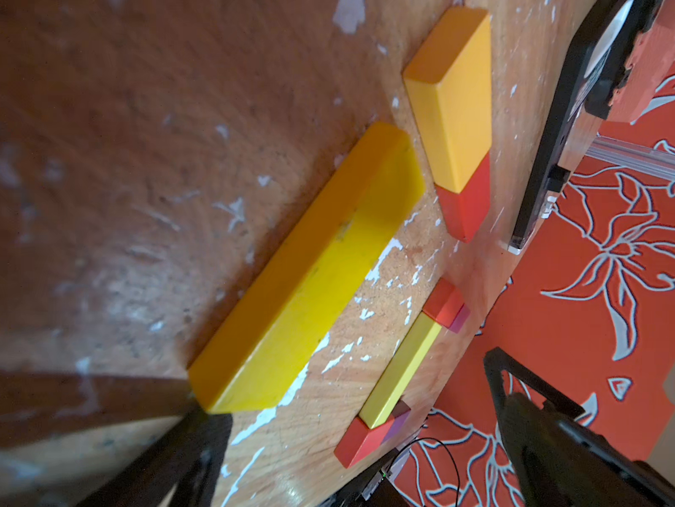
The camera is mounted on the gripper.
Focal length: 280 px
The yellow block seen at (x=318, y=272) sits 8.3 cm from the camera.
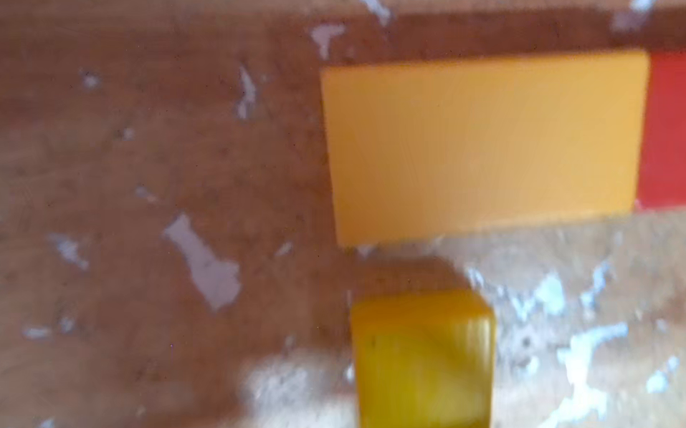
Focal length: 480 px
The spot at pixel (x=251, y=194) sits 10.0 cm from the camera.
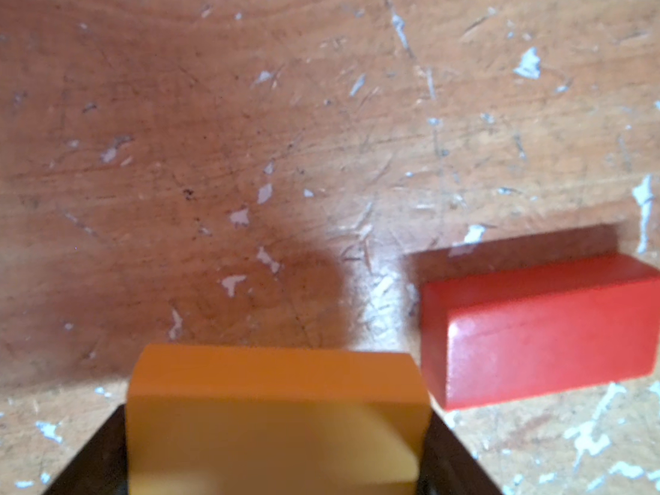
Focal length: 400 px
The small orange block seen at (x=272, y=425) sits 8.3 cm from the camera.
